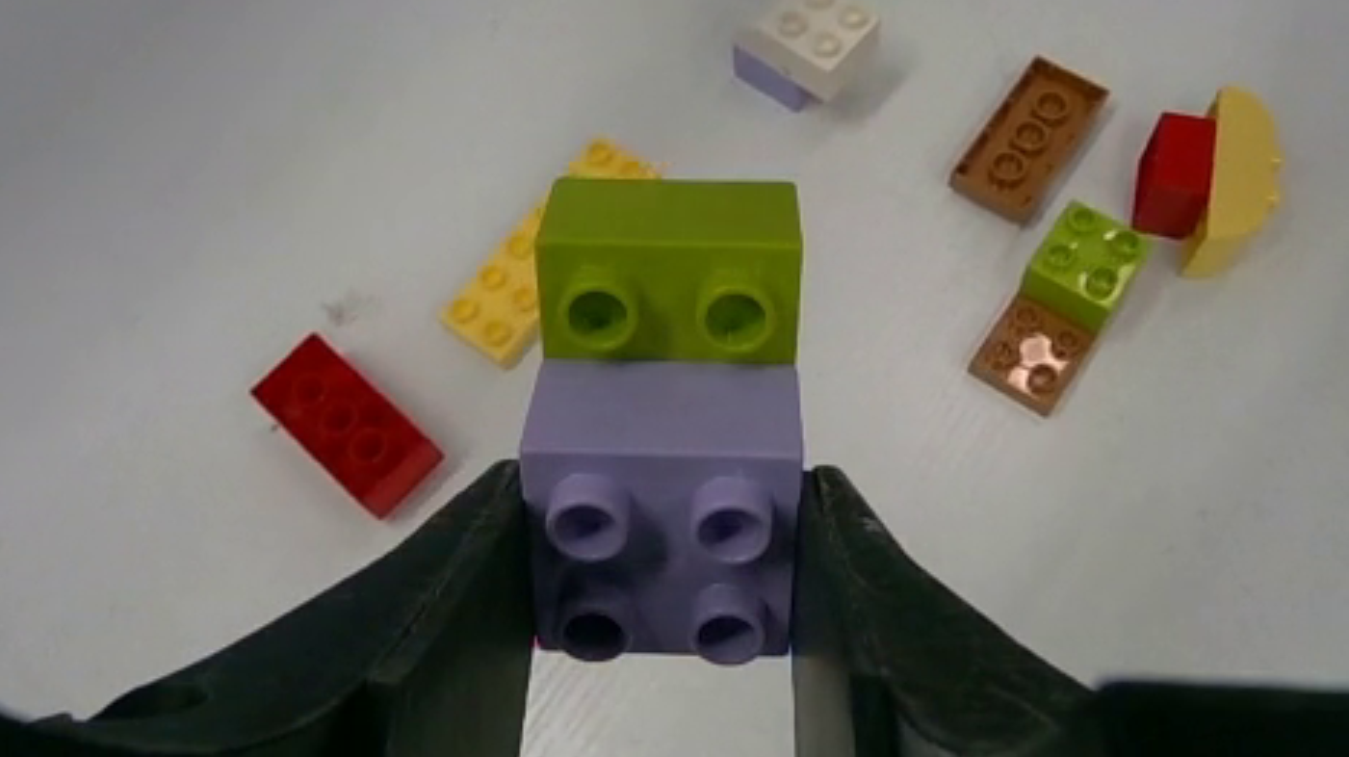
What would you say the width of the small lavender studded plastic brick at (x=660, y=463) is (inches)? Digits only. 1.2
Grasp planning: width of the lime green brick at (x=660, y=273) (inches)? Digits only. 1.2
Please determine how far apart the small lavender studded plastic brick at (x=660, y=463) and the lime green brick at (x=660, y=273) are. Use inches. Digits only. 0.9
